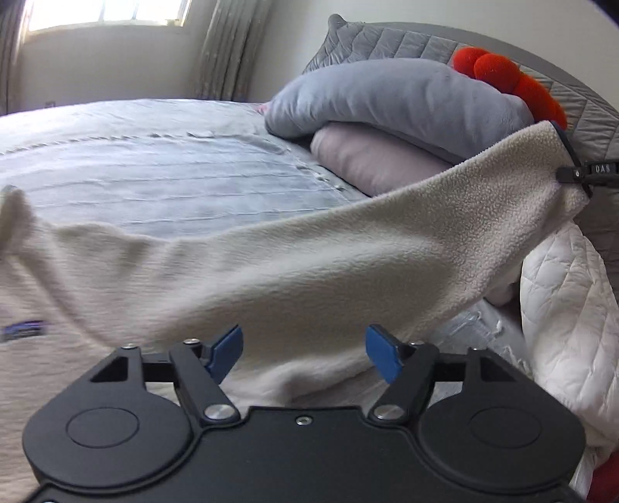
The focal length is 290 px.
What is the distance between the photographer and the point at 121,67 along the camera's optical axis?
140.0 cm

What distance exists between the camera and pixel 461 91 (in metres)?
0.373

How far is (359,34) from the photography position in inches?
41.73

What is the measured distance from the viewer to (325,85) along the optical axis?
22.48 inches

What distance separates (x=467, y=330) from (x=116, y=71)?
2390 millimetres

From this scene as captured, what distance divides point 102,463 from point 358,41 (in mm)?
1551

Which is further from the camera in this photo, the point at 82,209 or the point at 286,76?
the point at 286,76

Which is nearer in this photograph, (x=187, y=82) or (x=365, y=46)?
(x=365, y=46)

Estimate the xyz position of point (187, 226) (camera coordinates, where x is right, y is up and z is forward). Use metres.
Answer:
(-0.140, 0.042, 0.326)

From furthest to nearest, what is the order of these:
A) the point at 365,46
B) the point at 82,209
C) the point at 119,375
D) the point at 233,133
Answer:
1. the point at 365,46
2. the point at 233,133
3. the point at 82,209
4. the point at 119,375

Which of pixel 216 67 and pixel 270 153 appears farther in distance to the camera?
pixel 216 67

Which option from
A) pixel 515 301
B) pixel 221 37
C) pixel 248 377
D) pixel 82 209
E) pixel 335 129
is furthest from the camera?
pixel 221 37

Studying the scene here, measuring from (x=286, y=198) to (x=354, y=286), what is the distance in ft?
0.933

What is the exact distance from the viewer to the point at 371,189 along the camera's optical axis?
541 millimetres

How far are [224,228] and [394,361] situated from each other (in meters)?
0.284

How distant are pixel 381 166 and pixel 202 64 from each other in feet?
6.170

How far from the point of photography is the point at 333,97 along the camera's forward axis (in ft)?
1.804

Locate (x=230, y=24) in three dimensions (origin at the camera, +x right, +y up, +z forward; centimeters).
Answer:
(-53.1, 173.6, 151.6)

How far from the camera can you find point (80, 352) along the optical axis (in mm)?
145

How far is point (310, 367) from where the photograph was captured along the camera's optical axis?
0.639 ft

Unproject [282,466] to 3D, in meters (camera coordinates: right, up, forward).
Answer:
(-0.004, -0.039, 0.045)

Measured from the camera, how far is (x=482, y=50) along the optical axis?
0.458 metres

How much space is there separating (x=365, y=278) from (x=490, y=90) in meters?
0.452
